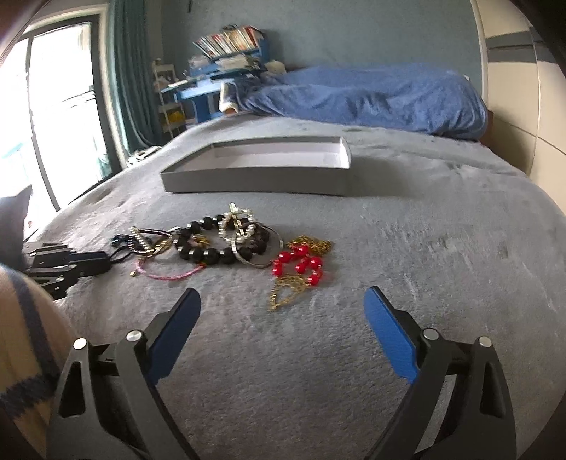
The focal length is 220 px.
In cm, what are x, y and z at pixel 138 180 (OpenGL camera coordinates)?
(-33.0, 12.1, -42.0)

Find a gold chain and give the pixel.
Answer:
[283, 297]

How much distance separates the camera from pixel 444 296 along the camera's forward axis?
0.128 m

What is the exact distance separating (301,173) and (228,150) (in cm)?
26.7

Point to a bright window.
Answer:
(59, 105)

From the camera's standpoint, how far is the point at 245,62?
109.6 centimetres

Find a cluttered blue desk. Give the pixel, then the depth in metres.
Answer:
(212, 81), 1.336 metres

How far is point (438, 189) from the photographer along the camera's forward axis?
272 mm

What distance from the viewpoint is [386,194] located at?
0.874 ft

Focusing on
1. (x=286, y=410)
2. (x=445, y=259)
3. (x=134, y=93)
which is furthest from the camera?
(x=134, y=93)

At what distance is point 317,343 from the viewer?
0.118 m

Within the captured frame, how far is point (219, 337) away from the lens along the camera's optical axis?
0.408 ft

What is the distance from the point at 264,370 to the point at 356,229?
0.157 metres

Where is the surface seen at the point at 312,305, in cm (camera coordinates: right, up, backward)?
(2.2, -5.0, -14.2)

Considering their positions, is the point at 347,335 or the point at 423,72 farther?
the point at 423,72

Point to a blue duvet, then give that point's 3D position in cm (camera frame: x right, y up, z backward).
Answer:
(371, 95), at (43.5, 65.0, -82.0)

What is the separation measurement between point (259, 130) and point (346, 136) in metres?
0.317

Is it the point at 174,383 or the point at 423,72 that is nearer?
the point at 174,383

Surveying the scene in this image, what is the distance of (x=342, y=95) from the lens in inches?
33.82

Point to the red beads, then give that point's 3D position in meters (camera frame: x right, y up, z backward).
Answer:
(301,265), at (0.016, -0.027, -0.170)

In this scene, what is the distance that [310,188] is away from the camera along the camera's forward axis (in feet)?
0.895

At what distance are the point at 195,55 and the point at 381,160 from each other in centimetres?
220.4
